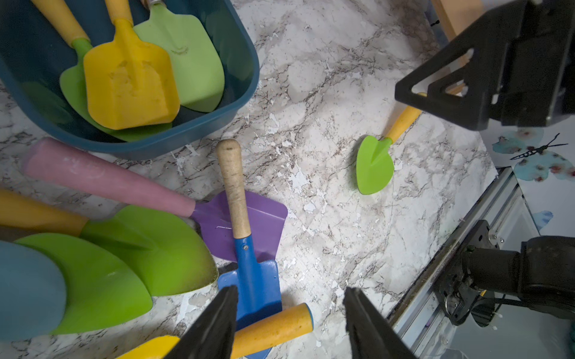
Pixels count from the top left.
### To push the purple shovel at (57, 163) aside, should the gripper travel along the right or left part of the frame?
Left.

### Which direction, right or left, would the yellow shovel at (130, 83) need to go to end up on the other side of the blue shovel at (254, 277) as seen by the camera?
Right.

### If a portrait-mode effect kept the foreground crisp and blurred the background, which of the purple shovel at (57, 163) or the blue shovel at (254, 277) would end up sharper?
The purple shovel.

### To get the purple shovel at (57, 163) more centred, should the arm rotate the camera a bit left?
Yes.

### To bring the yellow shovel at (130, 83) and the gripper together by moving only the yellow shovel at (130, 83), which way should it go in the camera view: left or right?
Right.

